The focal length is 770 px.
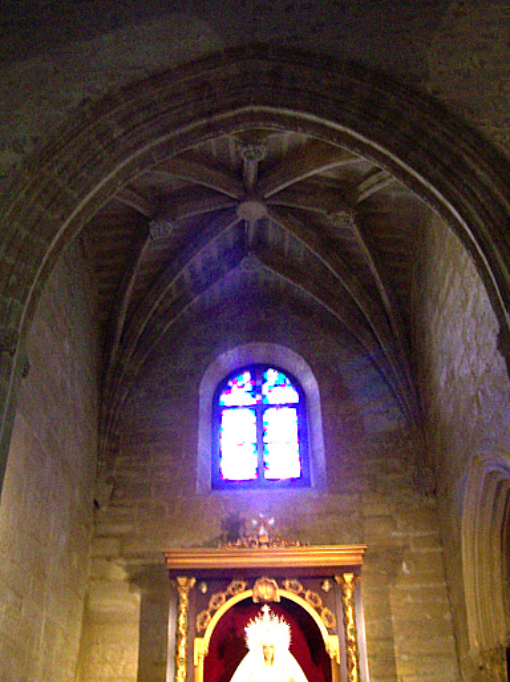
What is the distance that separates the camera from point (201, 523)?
32.9ft

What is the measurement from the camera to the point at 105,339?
35.4 ft

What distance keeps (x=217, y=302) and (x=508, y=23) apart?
6.07 meters

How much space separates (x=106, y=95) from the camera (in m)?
6.61

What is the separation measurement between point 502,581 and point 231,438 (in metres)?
4.27

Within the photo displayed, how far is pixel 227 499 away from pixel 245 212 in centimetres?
376

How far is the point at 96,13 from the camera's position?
7083 millimetres

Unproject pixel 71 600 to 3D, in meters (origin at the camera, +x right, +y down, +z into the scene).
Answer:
(-2.12, 2.98, 8.85)

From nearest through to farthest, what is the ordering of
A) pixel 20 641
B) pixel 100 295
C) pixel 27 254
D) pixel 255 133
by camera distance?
pixel 27 254
pixel 20 641
pixel 255 133
pixel 100 295

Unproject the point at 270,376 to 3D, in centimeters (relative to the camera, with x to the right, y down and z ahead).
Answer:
(23, 54, 1166)

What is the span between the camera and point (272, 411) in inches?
448

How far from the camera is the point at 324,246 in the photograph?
10448 millimetres

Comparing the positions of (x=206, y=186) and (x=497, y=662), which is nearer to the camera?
(x=497, y=662)

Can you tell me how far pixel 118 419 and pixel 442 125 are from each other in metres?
6.26

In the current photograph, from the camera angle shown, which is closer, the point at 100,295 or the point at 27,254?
the point at 27,254

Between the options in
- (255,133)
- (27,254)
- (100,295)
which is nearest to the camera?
(27,254)

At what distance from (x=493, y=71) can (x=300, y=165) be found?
10.3 ft

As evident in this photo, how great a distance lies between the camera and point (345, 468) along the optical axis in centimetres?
1036

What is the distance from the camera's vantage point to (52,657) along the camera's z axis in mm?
8058

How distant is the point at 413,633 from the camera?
360 inches

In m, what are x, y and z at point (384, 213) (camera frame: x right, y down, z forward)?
(1.66, -1.64, 10.00)

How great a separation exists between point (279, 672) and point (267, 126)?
5542 mm

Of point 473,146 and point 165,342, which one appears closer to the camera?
point 473,146
